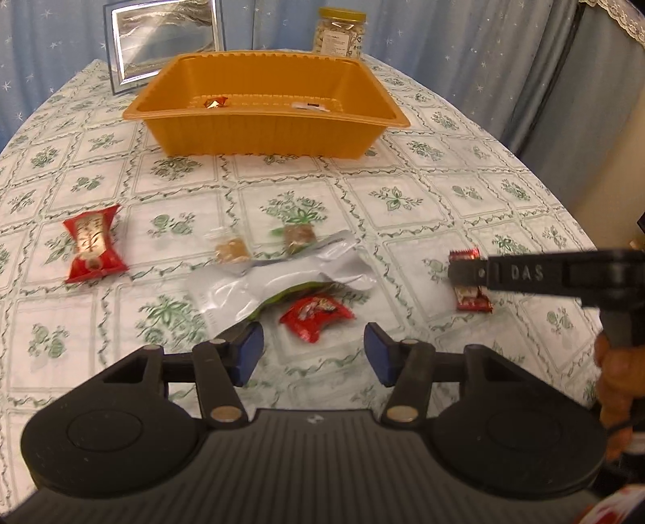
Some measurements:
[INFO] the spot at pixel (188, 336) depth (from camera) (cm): 16.5
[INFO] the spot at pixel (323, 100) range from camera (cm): 39.8
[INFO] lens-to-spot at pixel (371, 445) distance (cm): 5.1
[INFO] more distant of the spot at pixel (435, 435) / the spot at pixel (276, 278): spot at pixel (276, 278)
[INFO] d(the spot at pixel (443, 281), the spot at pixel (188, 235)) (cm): 19.8
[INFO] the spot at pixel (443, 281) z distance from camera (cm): 21.7
